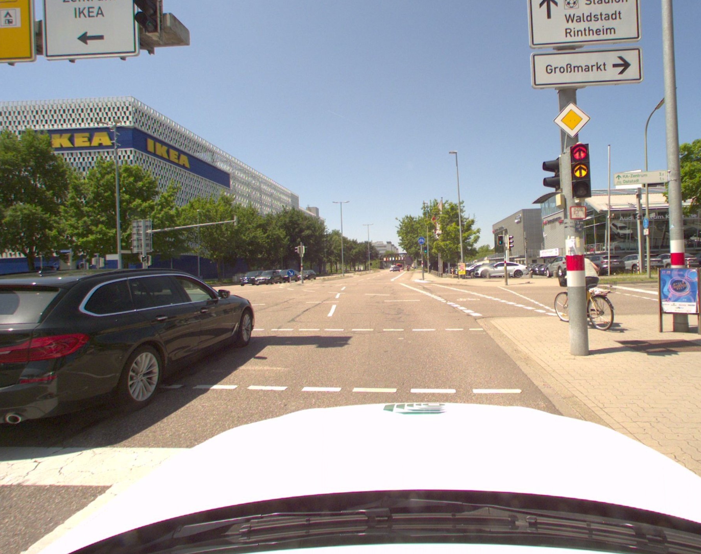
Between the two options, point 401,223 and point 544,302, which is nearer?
point 544,302

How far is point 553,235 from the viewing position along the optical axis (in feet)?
177

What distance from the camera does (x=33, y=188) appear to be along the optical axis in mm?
52710

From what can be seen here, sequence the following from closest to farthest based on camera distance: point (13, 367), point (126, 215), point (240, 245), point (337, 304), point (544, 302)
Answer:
point (13, 367) < point (544, 302) < point (337, 304) < point (126, 215) < point (240, 245)

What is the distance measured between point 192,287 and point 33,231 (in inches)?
2106

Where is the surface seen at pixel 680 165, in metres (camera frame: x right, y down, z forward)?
(19.26, -6.37, 19.09)

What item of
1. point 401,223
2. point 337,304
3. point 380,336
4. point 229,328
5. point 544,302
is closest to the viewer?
point 229,328

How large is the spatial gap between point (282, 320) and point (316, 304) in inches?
151

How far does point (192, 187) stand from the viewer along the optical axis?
3168 inches

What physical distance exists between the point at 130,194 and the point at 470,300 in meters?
48.8

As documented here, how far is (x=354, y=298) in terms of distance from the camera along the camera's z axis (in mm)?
16581

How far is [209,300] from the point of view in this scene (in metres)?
6.18

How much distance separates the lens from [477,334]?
7.60 m

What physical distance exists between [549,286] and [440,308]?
36.3 feet

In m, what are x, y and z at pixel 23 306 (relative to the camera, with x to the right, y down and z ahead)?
(-2.63, 0.23, 3.61)

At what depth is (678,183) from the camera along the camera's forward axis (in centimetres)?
1742

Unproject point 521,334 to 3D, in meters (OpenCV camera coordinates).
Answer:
(3.43, 1.15, 7.16)

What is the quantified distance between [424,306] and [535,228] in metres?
67.3

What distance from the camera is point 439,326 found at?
28.5 feet

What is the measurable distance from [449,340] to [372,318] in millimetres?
3537

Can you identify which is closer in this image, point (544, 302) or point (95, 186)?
point (544, 302)

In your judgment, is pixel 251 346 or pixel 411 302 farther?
pixel 411 302

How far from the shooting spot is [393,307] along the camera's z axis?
1263cm
